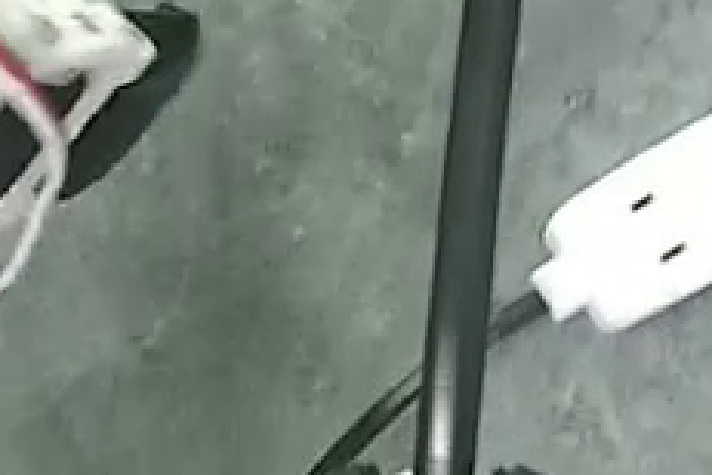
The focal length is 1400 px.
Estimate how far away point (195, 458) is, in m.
0.294
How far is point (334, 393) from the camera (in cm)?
29.7
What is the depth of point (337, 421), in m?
0.297
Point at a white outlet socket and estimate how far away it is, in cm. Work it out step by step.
Position in the image: (673, 217)
Edges: (626, 165), (701, 292)
Apparent size = √((701 − 626)² + (292 − 165)²) = 147 px
Actual size ≈ 3.0 cm
Depth = focal length × actual size / apparent size = 1400 × 3.0 / 147 = 28.6 cm
